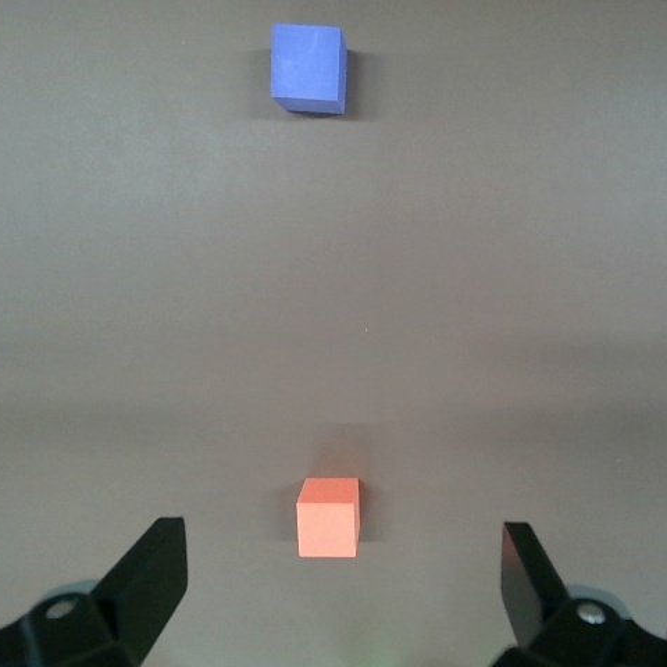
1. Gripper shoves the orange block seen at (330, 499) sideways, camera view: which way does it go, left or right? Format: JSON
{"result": "left"}
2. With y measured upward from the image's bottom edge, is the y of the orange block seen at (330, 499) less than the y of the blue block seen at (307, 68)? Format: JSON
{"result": "yes"}
